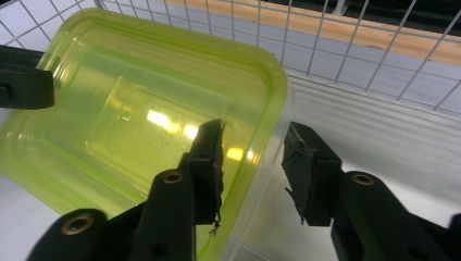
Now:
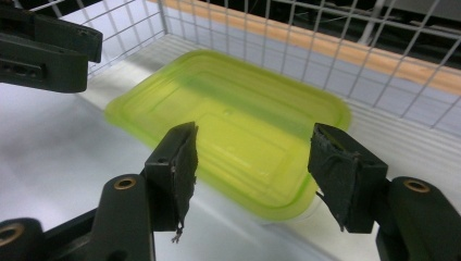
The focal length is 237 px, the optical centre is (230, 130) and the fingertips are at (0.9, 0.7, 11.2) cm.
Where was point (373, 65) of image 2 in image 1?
[329, 32]
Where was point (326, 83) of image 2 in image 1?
[282, 59]
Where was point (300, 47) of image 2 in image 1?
[246, 19]
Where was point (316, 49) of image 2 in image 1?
[265, 19]
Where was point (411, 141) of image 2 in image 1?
[376, 117]
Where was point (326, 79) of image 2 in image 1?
[282, 56]
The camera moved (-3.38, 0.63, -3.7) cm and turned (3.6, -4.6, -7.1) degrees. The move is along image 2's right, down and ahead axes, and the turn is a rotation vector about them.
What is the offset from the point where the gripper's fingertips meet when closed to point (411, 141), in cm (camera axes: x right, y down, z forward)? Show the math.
Match in image 1: (376, 117)
Lens distortion: small
Corrected for the turn = (376, 117) rotated by (-3.6, 4.6, 7.1) degrees = (403, 152)
Shift in y = 152 - 141 = 11 px
Pixels from centre = 152 - 130 = 22 px
Depth = (focal length × move down - pixels from centre × move ahead) / shift = (237 × 0.63 - 22 × (-3.7)) / 11 = (149.31 - (-81.4)) / 11 = 230.71 / 11 = 21.0 cm
Right of the camera ≈ 16.3 cm
Down from the camera ≈ 1.0 cm
Offset = (right, down, depth) - fingertips = (16.3, 1.0, 21.0) - (0.9, 0.7, 11.2) = (15.4, 0.3, 9.8) cm
Between the fingers? no
